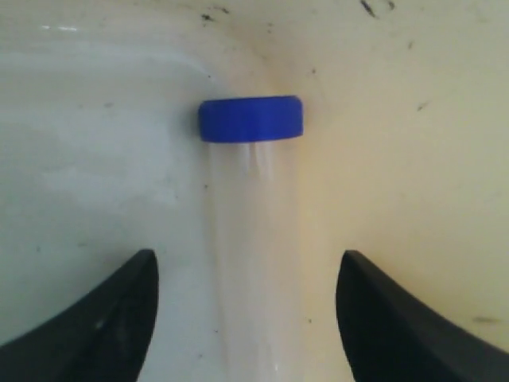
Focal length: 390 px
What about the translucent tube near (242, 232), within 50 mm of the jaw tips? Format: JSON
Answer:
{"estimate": true}
